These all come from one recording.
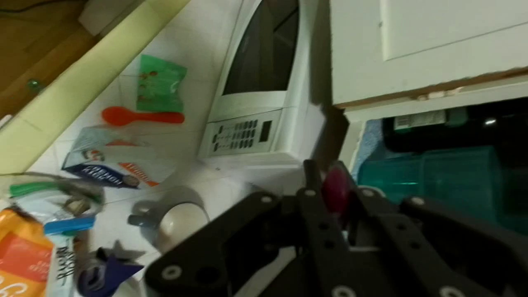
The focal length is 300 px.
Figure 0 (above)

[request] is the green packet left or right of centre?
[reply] left
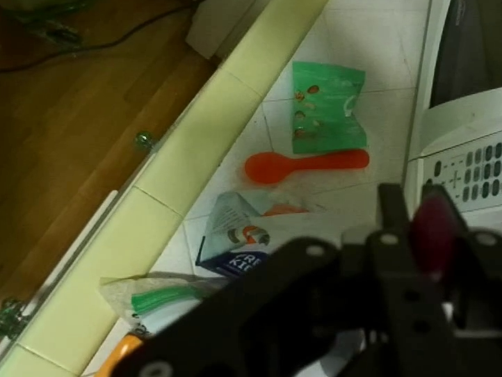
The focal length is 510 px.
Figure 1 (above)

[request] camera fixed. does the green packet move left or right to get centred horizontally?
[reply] left
